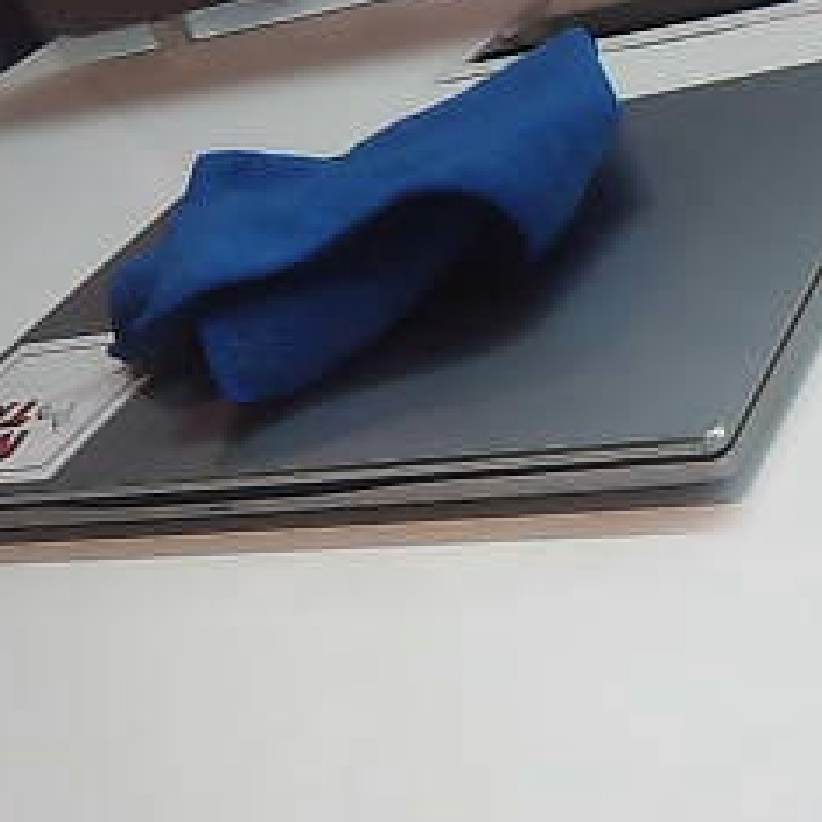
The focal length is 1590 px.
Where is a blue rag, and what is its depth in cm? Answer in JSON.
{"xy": [288, 257], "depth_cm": 45.9}
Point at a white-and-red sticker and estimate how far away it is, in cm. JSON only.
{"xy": [33, 411], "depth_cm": 53.5}
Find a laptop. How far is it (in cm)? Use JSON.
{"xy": [631, 369], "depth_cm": 41.7}
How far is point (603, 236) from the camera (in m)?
0.492
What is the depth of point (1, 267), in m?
0.761
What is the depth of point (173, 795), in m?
0.368
